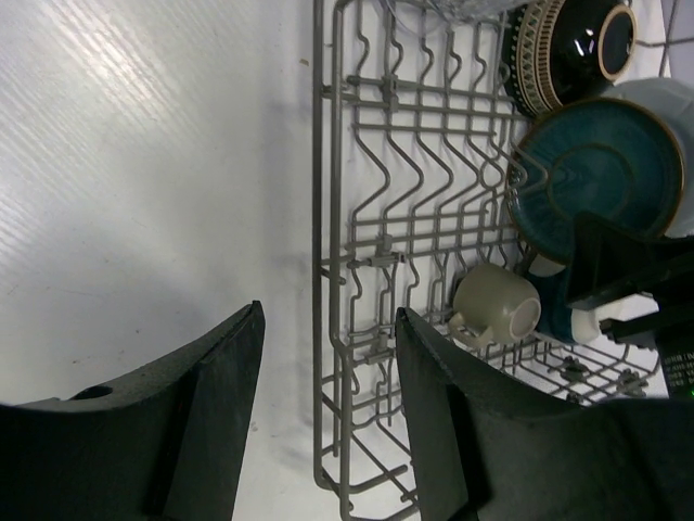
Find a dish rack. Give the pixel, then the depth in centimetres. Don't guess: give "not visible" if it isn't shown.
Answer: (317, 216), 30.7 centimeters
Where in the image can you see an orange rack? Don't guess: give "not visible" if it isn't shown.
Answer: not visible
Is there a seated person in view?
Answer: no
